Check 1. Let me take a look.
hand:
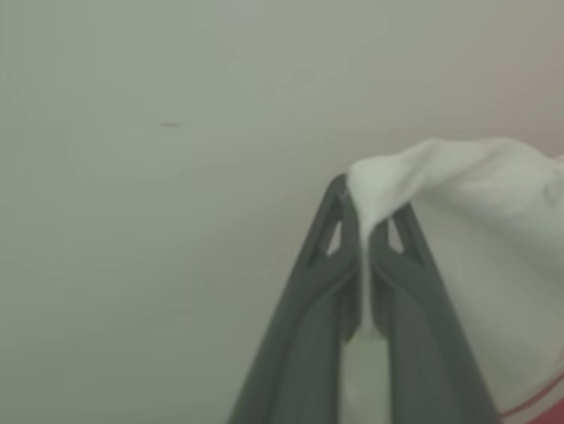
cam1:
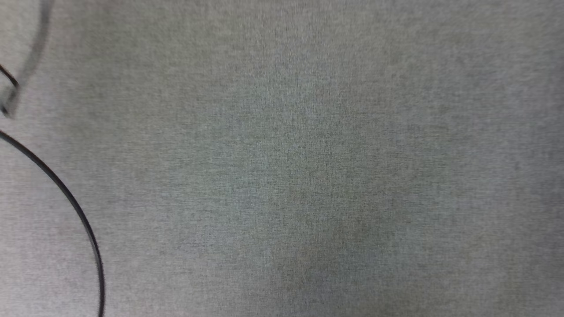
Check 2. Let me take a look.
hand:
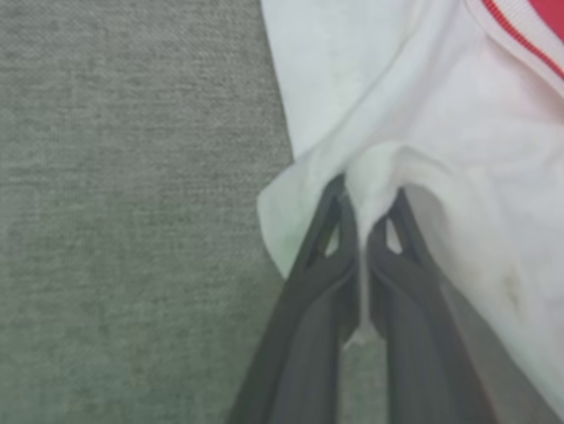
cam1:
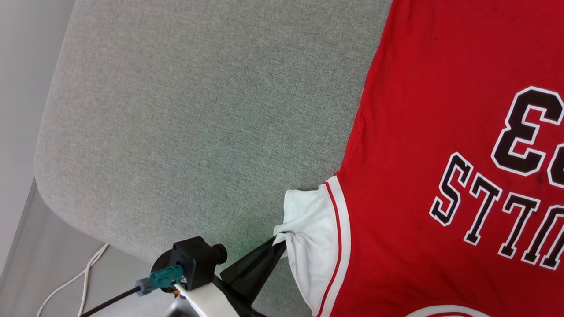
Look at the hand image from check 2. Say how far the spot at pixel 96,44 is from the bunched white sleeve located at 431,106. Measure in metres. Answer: 0.08
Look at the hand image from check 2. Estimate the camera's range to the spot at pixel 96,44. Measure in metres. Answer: 0.11
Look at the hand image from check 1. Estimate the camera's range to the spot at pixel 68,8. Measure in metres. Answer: 0.25
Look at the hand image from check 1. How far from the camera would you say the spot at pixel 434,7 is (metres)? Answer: 0.25
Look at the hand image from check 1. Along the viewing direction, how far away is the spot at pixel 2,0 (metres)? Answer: 0.24
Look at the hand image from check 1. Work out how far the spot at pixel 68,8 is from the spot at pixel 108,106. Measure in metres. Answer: 0.05
